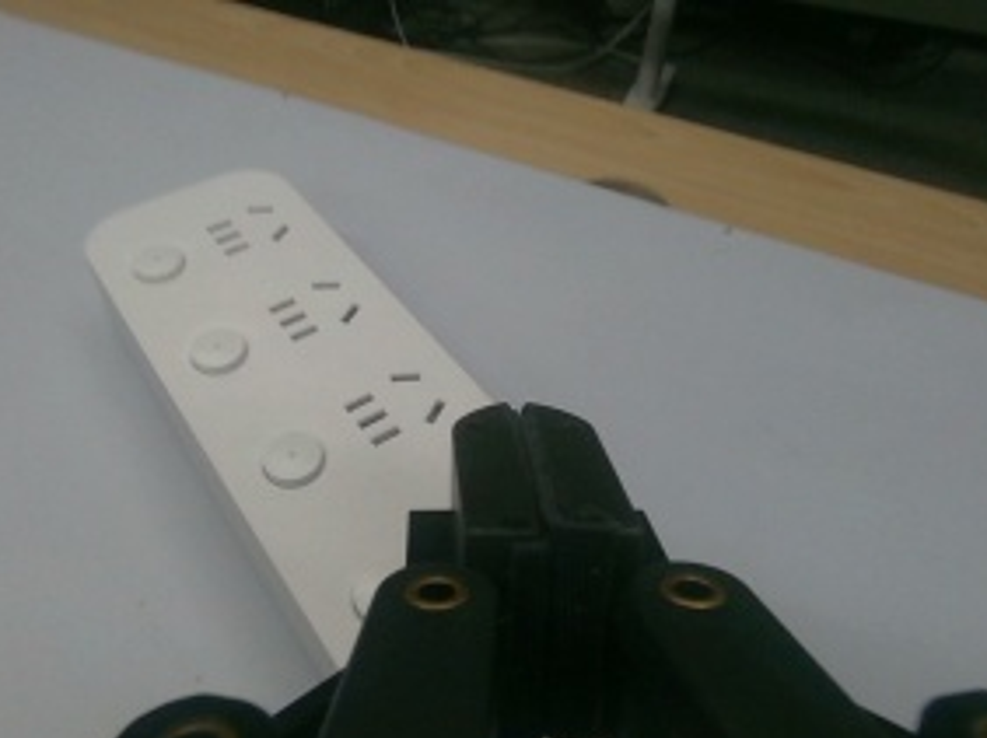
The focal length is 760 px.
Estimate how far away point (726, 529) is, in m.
0.210
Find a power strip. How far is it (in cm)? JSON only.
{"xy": [316, 393], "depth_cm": 19.5}
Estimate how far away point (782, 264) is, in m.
0.279
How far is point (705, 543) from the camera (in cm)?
20.6
